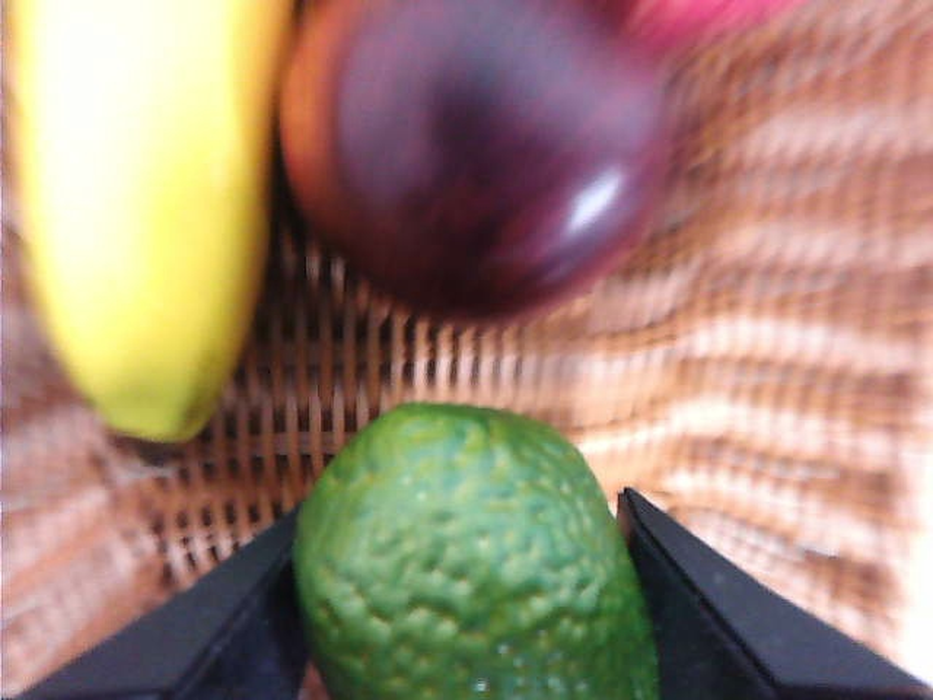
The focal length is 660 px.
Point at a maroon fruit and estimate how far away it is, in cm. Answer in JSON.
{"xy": [467, 145], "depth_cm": 9.8}
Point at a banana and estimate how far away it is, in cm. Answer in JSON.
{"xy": [139, 190], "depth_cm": 10.5}
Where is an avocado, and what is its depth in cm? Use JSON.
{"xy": [467, 575], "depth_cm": 7.7}
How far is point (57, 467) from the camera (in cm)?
13.3
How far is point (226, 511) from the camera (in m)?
0.165
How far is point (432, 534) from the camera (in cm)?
7.9
